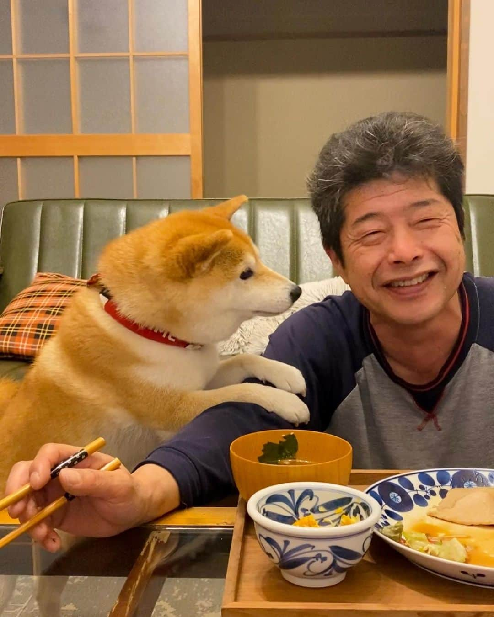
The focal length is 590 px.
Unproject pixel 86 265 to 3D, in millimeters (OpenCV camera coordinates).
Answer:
(-706, -190, 2578)

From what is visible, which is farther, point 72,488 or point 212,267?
point 212,267

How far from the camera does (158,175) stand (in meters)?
3.21

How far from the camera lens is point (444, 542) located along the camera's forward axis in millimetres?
568

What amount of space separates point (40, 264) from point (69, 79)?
122 cm

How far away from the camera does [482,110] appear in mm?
2824

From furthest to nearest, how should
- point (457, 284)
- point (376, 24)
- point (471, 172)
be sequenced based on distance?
point (376, 24) → point (471, 172) → point (457, 284)

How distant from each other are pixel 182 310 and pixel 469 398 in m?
0.59

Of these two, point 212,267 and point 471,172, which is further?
point 471,172

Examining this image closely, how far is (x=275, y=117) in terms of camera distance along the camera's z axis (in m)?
4.45

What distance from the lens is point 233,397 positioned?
3.80 ft

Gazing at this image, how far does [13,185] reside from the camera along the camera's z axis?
331 cm

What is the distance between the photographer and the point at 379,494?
682mm

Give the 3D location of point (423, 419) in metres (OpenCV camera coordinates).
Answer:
(0.32, 0.20, 1.06)

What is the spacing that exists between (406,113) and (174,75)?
7.94ft

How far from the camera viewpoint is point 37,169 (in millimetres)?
3277

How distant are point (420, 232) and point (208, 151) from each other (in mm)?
3730

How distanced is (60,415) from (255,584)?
870 millimetres

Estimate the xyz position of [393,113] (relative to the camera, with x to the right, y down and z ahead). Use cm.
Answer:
(25, -33, 101)

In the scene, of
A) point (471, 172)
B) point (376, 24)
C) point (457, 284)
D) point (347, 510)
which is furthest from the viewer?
point (376, 24)

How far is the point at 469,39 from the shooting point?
2.79m

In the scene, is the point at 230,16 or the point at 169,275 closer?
the point at 169,275

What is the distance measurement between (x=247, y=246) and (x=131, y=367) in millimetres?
369
